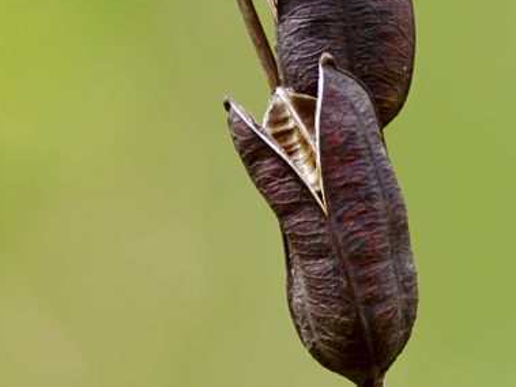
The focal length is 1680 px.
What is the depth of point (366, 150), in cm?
22.8
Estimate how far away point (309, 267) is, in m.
0.23
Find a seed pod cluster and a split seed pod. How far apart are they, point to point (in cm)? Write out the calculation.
Seed pod cluster: pixel (309, 12), depth ≈ 24.0 cm
Split seed pod: pixel (336, 221), depth ≈ 23.0 cm
Difference across the image ≈ 2.9 cm
Depth difference = 24.0 - 23.0 = 1.0 cm
Straight-line distance = √(difference across the image² + depth difference²) = √(2.9² + 1.0²) = 3.1 cm
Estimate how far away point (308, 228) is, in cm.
23.2
